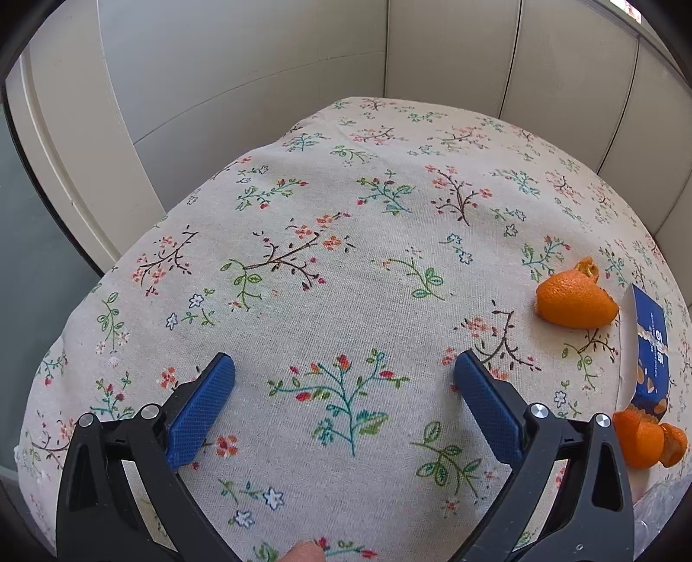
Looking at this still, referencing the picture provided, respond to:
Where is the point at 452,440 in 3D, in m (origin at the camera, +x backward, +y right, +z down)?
(-0.090, 0.044, 0.065)

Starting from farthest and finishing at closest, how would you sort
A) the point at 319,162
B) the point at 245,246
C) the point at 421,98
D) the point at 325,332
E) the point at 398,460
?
the point at 421,98
the point at 319,162
the point at 245,246
the point at 325,332
the point at 398,460

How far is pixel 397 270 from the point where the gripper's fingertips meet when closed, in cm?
5.0

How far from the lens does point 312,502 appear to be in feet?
0.254

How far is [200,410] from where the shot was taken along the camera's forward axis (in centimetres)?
7.7

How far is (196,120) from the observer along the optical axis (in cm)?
27.4

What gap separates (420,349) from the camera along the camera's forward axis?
0.115 metres

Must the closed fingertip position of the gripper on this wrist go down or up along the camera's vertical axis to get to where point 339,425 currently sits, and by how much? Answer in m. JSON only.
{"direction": "down", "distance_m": 0.023}

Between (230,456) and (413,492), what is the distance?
7.6 centimetres

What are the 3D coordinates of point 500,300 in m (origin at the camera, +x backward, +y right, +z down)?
(-0.128, 0.084, 0.009)

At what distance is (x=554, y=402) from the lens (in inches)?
3.68

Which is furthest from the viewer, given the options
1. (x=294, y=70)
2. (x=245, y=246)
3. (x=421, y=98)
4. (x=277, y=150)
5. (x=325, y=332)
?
(x=421, y=98)

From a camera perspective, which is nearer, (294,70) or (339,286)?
(339,286)

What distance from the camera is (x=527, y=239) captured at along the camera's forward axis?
0.149 m

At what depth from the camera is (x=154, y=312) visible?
125mm

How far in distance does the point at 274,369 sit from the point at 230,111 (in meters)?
0.391

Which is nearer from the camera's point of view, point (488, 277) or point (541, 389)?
point (541, 389)

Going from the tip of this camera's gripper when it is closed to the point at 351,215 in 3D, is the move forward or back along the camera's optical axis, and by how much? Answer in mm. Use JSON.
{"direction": "forward", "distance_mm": 32}

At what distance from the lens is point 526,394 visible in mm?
98

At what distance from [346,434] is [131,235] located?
0.696 feet

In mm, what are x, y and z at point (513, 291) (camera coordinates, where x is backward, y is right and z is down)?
(-131, 96, 5)

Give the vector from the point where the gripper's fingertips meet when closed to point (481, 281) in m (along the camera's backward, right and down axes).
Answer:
(-0.004, 0.075, -0.036)

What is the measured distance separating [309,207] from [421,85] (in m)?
0.822

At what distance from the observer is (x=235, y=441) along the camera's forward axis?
91 millimetres

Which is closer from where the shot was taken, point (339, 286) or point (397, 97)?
point (339, 286)

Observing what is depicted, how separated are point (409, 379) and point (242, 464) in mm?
81

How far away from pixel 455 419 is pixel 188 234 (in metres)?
0.192
